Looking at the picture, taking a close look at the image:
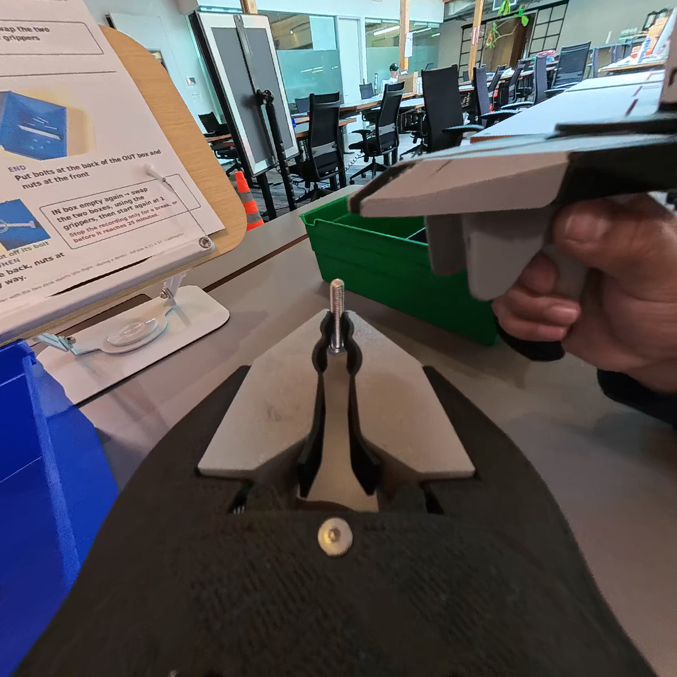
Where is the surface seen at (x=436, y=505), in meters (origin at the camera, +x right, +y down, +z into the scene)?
(0.020, 0.035, 0.059)

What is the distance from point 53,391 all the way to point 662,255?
1.228 feet

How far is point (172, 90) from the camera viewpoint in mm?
315

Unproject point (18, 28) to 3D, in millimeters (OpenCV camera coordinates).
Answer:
(-276, -267, 245)

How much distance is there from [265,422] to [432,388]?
0.050 m

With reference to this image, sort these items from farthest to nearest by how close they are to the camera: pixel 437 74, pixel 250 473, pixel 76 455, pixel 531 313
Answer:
pixel 437 74 > pixel 76 455 > pixel 531 313 > pixel 250 473

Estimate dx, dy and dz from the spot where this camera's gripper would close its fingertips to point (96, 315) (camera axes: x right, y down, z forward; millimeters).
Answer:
(-390, -23, 306)

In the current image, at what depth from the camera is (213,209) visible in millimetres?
331

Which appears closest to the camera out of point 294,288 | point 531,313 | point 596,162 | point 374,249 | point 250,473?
point 250,473

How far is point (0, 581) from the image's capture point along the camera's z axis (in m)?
0.192

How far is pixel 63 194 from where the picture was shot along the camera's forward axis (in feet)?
0.830

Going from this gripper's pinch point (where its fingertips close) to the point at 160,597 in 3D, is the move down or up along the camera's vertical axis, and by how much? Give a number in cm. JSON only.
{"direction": "down", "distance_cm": 5.4}

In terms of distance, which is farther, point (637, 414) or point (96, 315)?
point (96, 315)

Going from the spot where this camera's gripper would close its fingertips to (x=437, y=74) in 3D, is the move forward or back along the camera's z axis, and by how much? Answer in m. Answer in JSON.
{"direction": "forward", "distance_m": 1.709}

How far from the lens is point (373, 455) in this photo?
6.9 cm

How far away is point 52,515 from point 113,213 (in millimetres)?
264

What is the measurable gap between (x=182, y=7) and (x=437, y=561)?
8.137m

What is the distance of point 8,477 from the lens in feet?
0.825

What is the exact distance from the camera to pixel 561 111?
1667 millimetres

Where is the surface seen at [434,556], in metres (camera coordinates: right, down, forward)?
(0.016, 0.036, 0.047)

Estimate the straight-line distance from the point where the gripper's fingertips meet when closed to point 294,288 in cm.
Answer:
30.9

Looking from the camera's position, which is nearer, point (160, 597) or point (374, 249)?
point (160, 597)

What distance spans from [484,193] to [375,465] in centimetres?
9.2

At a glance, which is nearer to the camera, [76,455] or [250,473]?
[250,473]

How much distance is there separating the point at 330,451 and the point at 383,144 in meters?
4.173

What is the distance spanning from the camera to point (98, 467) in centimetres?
21.2

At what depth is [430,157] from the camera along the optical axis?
0.360ft
